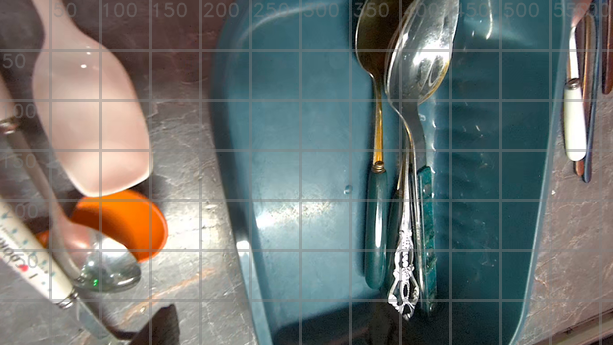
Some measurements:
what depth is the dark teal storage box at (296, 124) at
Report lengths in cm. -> 17.2
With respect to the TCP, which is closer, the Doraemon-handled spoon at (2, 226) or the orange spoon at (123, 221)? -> orange spoon
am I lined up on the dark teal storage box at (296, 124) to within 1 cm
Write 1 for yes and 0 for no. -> 0
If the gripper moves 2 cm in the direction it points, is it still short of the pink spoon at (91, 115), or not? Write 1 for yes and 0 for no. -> 1
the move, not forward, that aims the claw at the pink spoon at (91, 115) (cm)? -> left by 7.7 / up by 4.3
